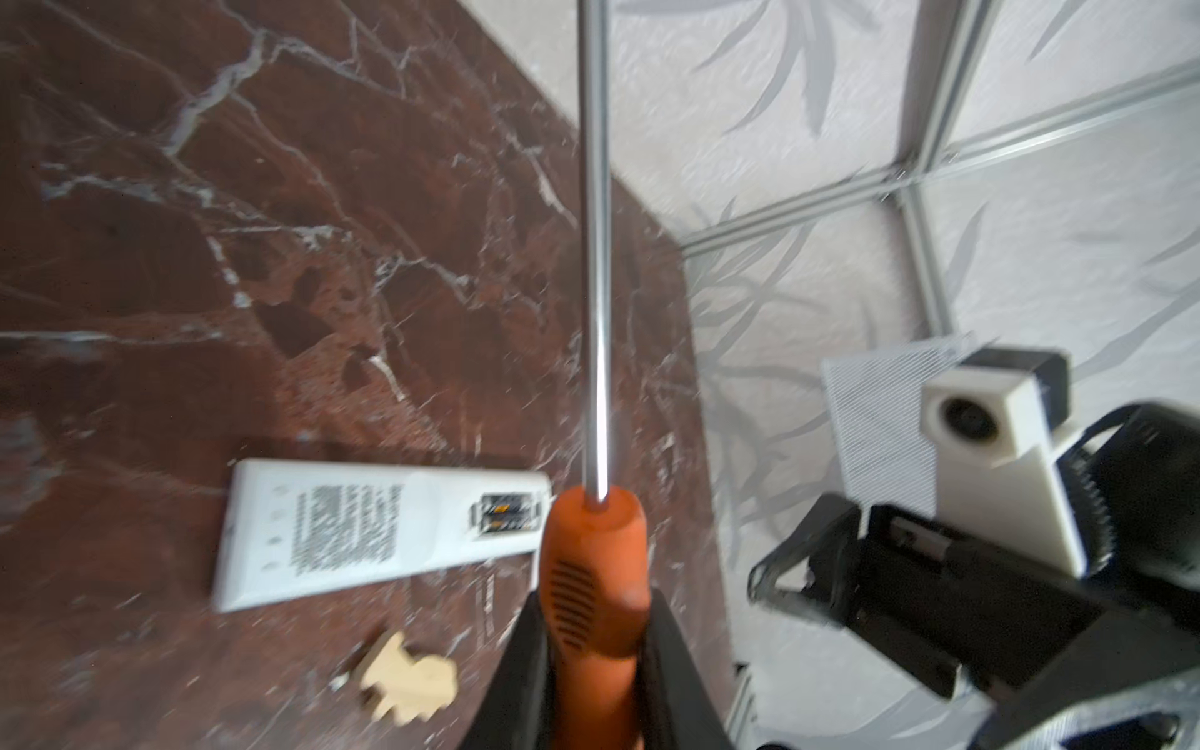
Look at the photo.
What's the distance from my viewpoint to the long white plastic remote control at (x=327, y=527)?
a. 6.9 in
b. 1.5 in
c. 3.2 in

a. 6.9 in

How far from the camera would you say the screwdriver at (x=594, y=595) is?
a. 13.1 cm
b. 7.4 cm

b. 7.4 cm

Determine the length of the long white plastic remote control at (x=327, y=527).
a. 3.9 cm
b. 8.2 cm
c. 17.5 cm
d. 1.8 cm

c. 17.5 cm

